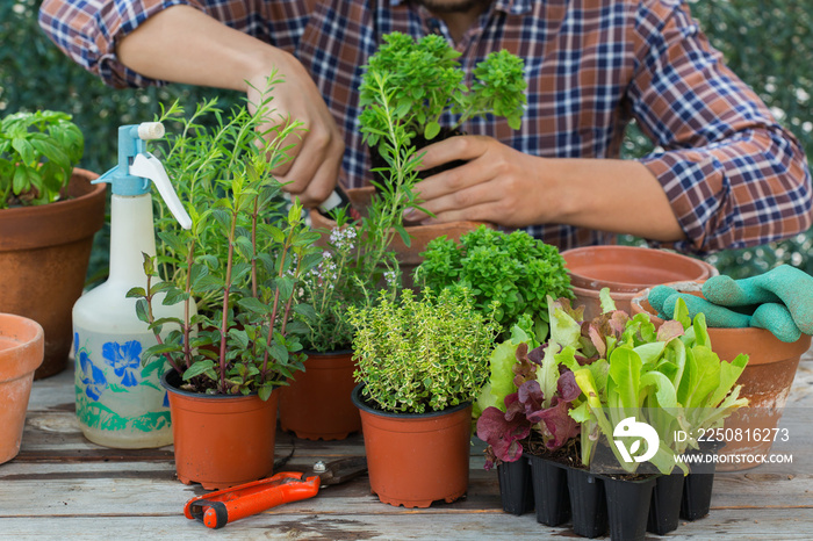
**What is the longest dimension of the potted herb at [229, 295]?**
14.0 in

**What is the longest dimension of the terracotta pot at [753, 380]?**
6.8 in

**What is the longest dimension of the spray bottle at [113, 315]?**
12.6 in

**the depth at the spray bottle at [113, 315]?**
46.6 in

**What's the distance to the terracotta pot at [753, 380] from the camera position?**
44.9 in

